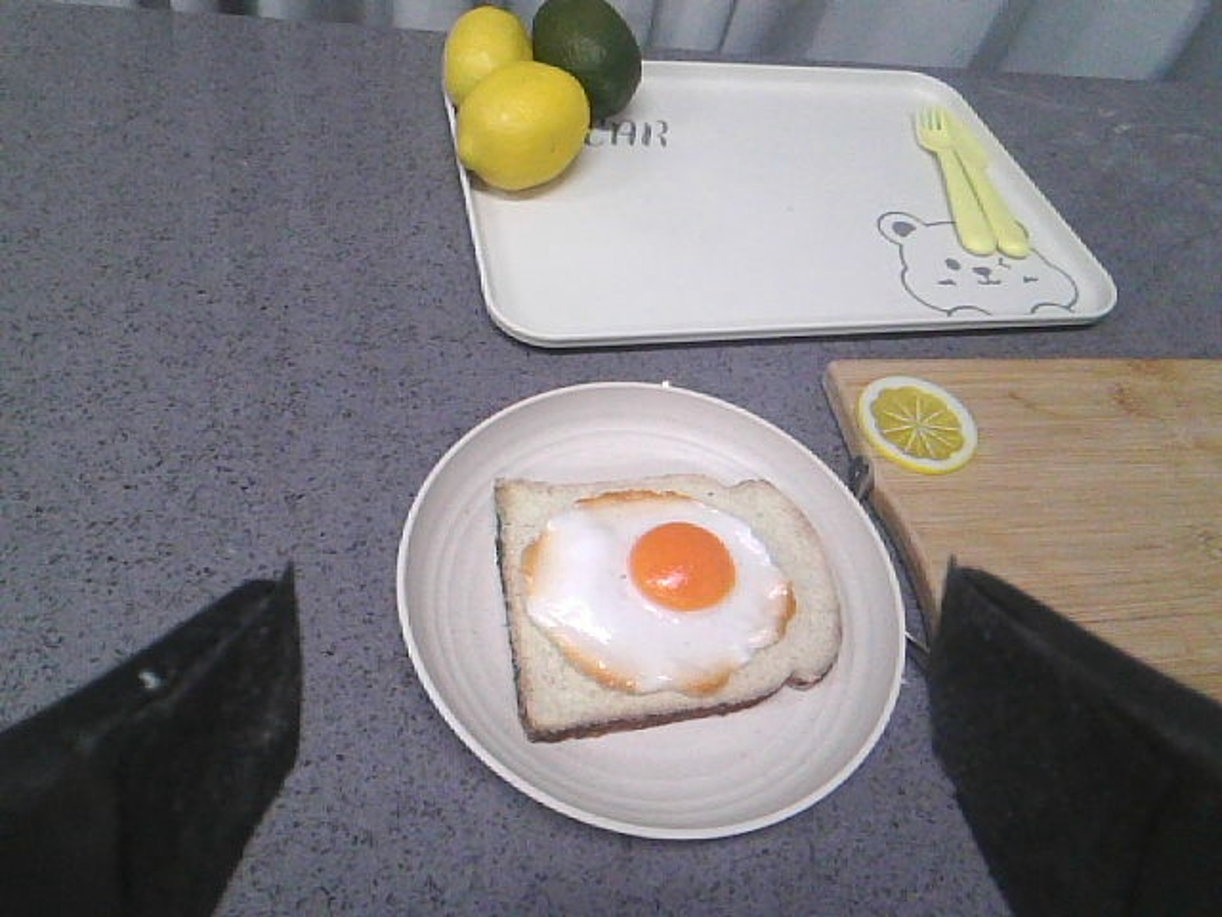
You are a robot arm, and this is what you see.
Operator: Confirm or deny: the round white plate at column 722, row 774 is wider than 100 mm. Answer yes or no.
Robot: yes
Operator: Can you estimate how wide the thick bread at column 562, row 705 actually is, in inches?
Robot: 5.3 in
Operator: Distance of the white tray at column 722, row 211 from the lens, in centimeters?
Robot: 57.2 cm
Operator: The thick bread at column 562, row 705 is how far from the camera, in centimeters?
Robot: 33.4 cm
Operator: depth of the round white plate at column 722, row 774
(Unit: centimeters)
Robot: 34.0 cm
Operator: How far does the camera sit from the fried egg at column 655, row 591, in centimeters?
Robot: 36.0 cm
